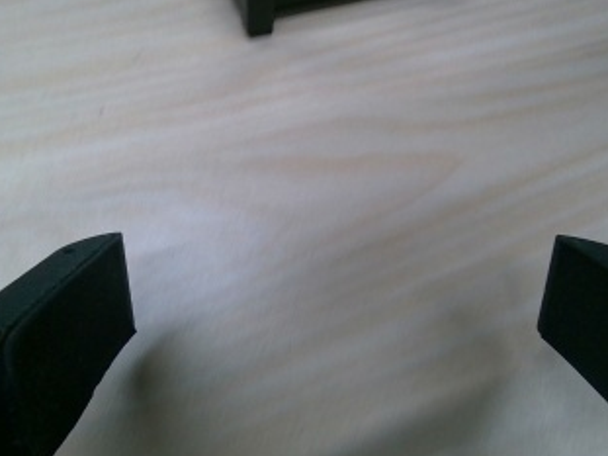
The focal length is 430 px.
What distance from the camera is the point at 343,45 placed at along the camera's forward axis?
16.1 cm

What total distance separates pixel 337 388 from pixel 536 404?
0.156 ft

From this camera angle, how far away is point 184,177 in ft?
0.421

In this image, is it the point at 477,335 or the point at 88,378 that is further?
the point at 477,335

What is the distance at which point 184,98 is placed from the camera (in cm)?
14.4

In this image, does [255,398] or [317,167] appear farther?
[317,167]

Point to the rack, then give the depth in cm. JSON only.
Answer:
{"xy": [259, 14], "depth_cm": 15.3}

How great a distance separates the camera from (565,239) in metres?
0.077

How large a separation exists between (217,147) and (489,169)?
0.086m

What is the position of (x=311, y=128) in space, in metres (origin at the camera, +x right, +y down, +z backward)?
(0.002, -0.033, -0.140)

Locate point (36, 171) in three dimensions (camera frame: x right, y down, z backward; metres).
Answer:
(-0.082, -0.017, -0.127)

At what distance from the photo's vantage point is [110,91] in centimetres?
14.4

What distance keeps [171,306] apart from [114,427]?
0.098 ft

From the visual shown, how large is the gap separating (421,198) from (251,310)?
60 mm

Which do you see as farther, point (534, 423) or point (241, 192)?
point (241, 192)

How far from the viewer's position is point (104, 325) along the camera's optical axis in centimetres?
7.7

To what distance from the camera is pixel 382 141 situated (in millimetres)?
139

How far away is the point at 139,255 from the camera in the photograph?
115 mm
